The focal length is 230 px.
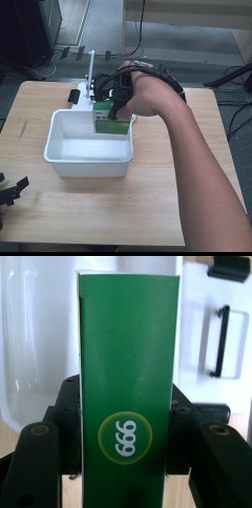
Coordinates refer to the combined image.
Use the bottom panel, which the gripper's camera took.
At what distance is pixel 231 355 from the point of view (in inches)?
15.47

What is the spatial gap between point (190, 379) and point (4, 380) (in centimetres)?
27.4

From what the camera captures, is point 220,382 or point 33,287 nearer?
point 33,287

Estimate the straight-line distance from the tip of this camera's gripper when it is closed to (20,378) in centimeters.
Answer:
24.3

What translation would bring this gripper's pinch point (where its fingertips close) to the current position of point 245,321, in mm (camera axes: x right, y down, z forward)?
(195, -104, 280)

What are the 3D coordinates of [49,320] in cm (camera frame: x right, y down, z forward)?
(-10.8, -8.7, 31.3)

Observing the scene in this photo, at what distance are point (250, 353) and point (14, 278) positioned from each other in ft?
1.252

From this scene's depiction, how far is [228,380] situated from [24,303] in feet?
1.104

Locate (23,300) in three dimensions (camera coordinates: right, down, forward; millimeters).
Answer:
(-140, -112, 297)

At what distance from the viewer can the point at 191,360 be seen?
1.204 feet

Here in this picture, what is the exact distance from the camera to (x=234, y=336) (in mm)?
390

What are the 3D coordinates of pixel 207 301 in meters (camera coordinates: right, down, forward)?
(0.122, -0.122, 0.363)

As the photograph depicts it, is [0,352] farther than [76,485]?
No

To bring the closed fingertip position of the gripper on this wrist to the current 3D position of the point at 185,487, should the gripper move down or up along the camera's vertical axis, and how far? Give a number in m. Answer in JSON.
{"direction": "down", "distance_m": 0.187}

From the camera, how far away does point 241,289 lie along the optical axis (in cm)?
38.1

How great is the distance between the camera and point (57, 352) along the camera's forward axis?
32.2cm

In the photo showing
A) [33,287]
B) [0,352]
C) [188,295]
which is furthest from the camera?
[188,295]

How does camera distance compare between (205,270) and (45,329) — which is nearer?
(45,329)

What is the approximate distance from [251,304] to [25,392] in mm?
379

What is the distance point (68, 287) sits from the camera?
12.42 inches

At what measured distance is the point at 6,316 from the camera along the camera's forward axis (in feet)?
0.911

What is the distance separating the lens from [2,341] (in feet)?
0.617

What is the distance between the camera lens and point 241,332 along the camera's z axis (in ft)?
1.289

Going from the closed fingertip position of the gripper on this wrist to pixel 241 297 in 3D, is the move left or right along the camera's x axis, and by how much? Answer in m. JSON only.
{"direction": "right", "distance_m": 0.185}

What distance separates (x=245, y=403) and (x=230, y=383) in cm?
4.8

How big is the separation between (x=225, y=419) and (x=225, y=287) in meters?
0.206

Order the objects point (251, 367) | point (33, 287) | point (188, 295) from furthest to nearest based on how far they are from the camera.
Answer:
point (251, 367) > point (188, 295) > point (33, 287)
